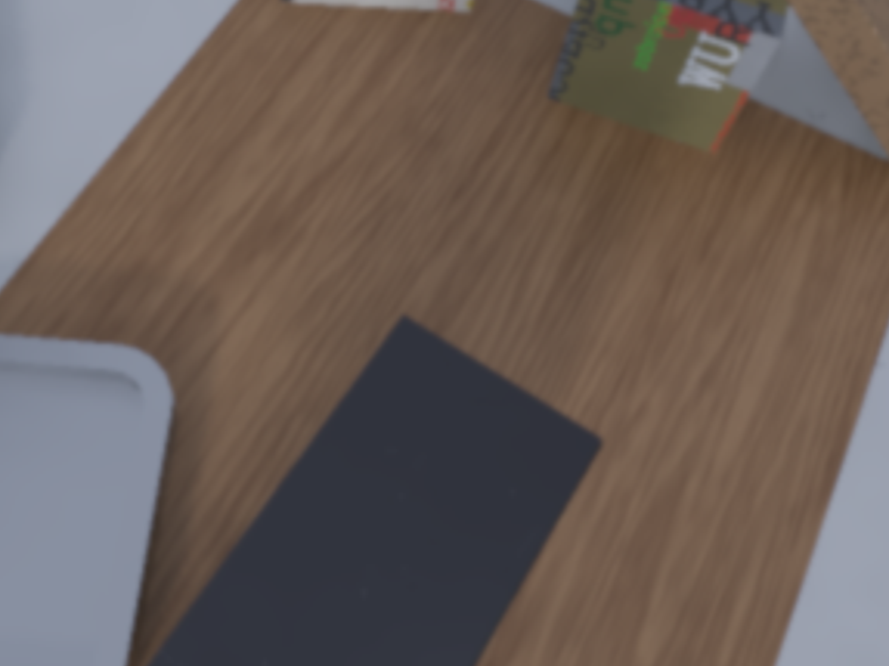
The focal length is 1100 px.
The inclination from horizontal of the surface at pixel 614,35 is 90 degrees.
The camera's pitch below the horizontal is 66 degrees.
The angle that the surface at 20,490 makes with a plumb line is 90 degrees.
